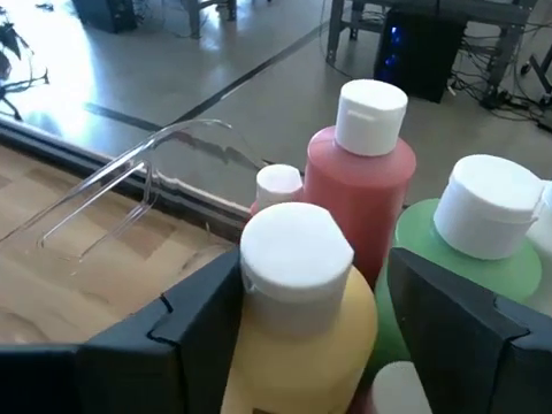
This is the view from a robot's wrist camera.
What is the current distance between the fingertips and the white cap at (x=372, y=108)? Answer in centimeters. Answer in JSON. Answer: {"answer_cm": 6.7}
